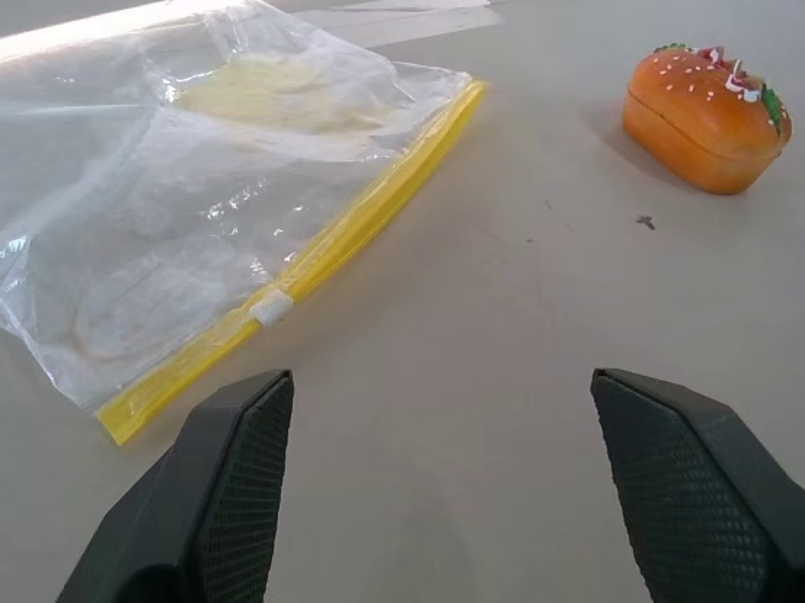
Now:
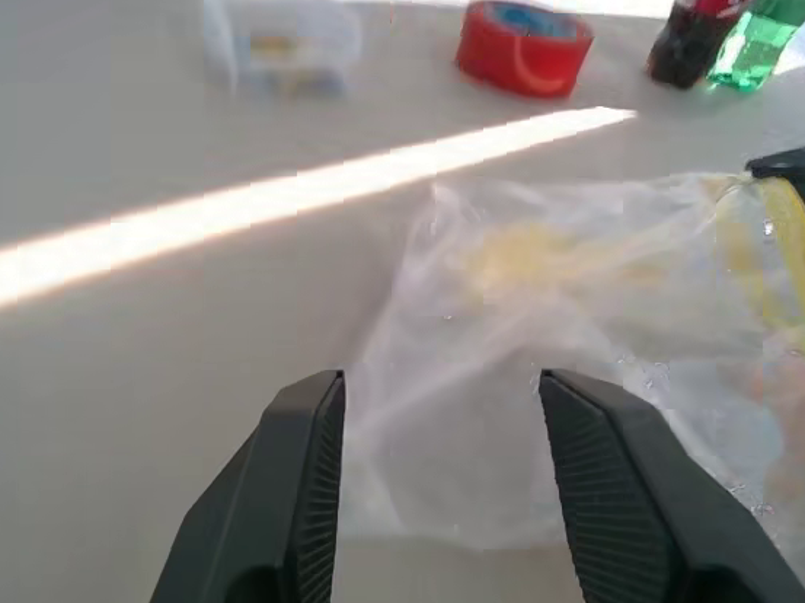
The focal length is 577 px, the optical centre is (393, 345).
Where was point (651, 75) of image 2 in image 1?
out of view
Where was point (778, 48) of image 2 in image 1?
out of view
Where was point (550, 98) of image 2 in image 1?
out of view
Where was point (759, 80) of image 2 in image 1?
out of view
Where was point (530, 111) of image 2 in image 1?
out of view
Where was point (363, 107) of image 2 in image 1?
out of view
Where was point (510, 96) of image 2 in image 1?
out of view
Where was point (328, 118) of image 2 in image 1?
out of view
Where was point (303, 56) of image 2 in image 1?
out of view
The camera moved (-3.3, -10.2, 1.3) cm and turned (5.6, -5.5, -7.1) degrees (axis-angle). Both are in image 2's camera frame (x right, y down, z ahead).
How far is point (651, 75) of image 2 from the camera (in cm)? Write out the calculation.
Match in image 1: out of view, so can't triangulate
Depth by eye: about 58.5 cm
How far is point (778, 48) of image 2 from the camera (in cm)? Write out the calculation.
Match in image 1: out of view, so can't triangulate
Depth by eye: about 56.3 cm
